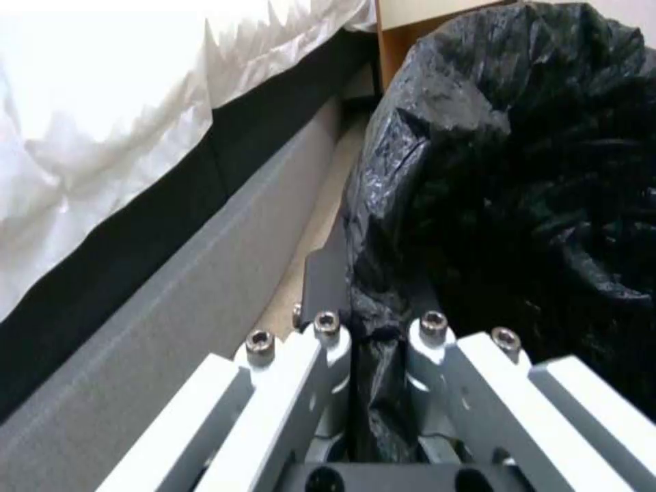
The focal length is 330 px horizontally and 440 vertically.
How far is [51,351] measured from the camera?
1.202 ft

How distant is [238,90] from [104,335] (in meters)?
0.345

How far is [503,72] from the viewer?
128 mm

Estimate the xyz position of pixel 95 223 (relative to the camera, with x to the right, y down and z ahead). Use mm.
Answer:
(-266, -18, 380)

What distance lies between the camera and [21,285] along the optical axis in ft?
1.048

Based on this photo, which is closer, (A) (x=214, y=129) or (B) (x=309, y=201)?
(A) (x=214, y=129)

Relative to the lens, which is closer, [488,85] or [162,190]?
[488,85]

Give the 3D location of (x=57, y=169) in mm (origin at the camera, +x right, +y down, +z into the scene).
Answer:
(-271, -57, 331)

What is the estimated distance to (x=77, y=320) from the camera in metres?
0.387

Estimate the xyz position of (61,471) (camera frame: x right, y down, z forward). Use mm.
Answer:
(-298, 190, 370)

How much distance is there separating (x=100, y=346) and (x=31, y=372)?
0.065 metres

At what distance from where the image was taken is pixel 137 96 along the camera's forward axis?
0.383 m

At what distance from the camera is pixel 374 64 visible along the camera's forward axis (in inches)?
50.98

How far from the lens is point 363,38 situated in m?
1.109

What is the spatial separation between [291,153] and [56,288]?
48.9 centimetres

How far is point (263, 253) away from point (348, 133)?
2.368 feet

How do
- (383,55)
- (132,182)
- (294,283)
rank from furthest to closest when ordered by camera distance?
1. (383,55)
2. (294,283)
3. (132,182)

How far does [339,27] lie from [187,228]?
58.0 cm

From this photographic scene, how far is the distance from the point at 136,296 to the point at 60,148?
0.170 meters

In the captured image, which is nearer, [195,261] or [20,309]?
[20,309]

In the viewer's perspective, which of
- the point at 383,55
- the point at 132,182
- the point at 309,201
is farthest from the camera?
the point at 383,55

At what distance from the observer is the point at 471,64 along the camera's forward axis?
12.7cm

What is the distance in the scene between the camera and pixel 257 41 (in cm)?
57.9
